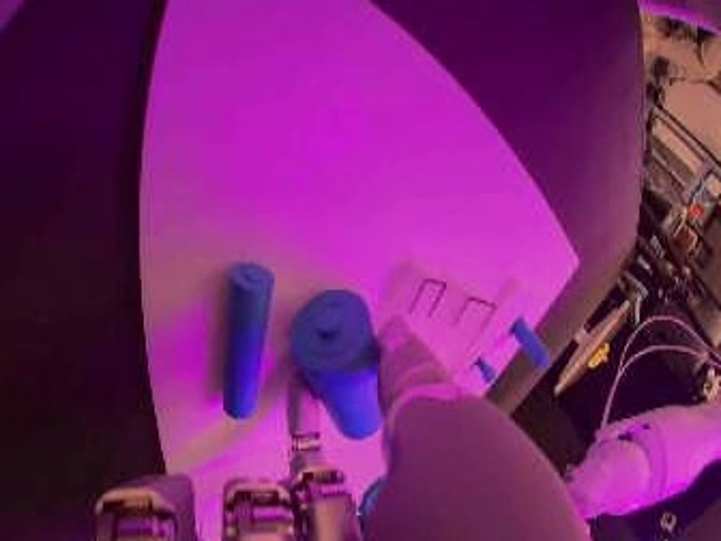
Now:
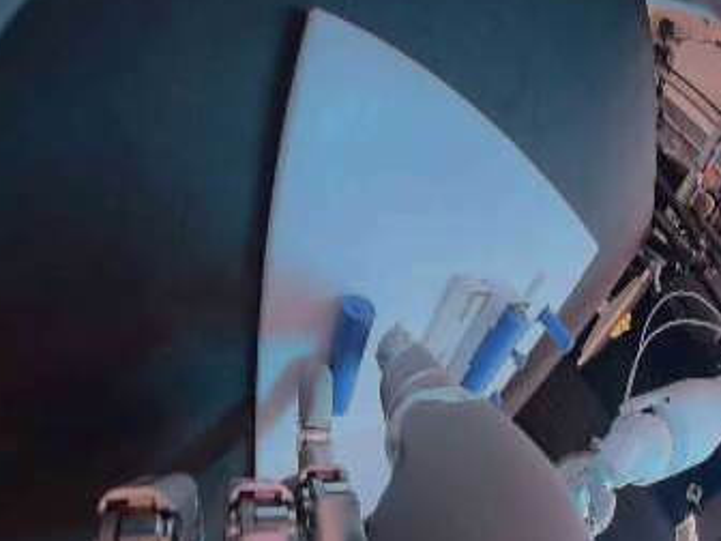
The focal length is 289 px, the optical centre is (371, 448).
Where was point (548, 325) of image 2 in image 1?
[523, 341]
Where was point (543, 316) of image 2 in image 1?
[517, 329]
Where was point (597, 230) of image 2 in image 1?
[579, 242]
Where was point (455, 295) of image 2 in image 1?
[409, 284]
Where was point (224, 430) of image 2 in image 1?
[123, 424]
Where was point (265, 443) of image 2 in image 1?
[175, 444]
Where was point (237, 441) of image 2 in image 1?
[141, 438]
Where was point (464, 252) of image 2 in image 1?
[419, 232]
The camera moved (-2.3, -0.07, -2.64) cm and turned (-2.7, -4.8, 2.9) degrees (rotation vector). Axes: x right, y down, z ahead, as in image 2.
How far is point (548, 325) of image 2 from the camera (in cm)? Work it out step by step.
Match in image 1: (523, 341)
Lens distortion: too large to triangulate
Depth ~ 25.2 cm
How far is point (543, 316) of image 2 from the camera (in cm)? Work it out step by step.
Match in image 1: (517, 329)
Lens distortion: too large to triangulate
Depth ~ 25.2 cm
